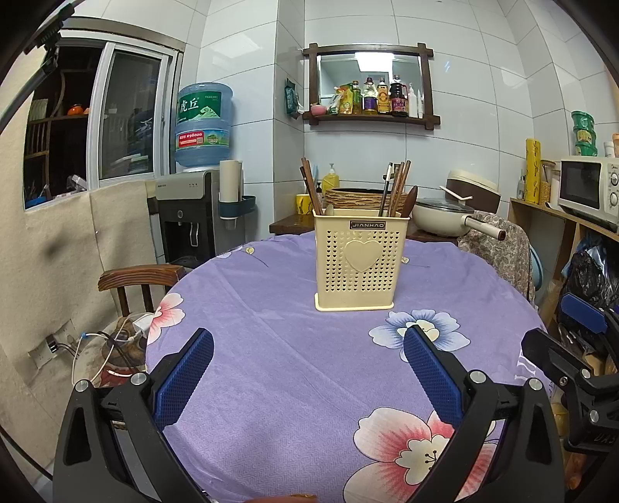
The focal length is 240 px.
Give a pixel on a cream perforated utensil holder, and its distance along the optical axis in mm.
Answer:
[359,259], 348 mm

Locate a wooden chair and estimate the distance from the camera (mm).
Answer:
[139,276], 493 mm

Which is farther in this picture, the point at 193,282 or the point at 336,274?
the point at 193,282

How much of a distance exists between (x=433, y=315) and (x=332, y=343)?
18.2 centimetres

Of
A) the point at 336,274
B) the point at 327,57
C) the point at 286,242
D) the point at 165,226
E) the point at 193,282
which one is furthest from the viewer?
the point at 327,57

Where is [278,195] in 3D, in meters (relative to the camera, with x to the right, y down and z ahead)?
(-0.145, -0.307, 1.085)

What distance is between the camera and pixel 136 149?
82.3 cm

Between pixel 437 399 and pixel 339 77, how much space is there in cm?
154.6

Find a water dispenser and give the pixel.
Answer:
[193, 217]

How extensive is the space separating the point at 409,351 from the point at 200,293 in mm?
416

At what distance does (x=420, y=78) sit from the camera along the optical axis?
957 mm

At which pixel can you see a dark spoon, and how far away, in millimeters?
[409, 202], 320 millimeters

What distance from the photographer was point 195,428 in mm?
167

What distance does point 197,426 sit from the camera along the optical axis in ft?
0.55

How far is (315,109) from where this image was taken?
112.4 cm

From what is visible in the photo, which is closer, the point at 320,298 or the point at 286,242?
the point at 320,298

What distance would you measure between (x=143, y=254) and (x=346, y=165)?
1.16 m

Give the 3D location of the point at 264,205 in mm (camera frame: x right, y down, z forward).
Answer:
(-207, -256, 1074)

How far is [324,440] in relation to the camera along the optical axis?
16.8cm

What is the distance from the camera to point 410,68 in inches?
37.36

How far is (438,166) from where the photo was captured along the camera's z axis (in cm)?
111.6

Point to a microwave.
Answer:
(588, 190)
